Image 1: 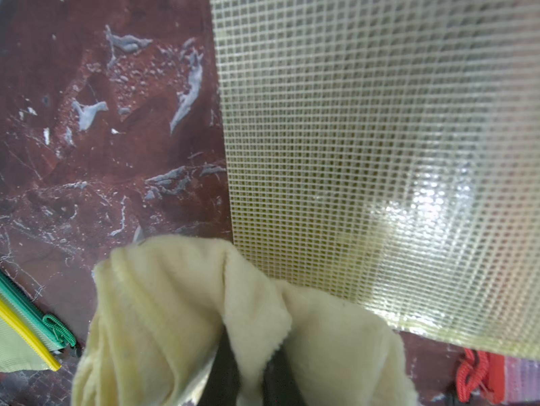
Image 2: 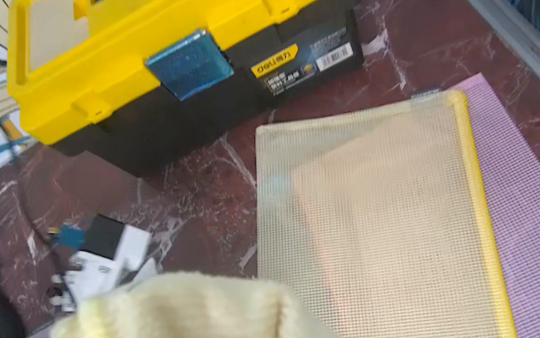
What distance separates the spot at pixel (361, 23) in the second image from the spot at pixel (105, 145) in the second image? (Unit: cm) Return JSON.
{"estimate_cm": 33.8}
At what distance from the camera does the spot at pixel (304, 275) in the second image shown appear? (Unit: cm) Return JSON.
{"estimate_cm": 41.9}
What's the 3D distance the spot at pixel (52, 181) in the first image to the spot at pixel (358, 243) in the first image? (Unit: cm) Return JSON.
{"estimate_cm": 19.1}
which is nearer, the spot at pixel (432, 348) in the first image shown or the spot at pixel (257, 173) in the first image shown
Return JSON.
{"estimate": "spot at pixel (257, 173) in the first image shown"}
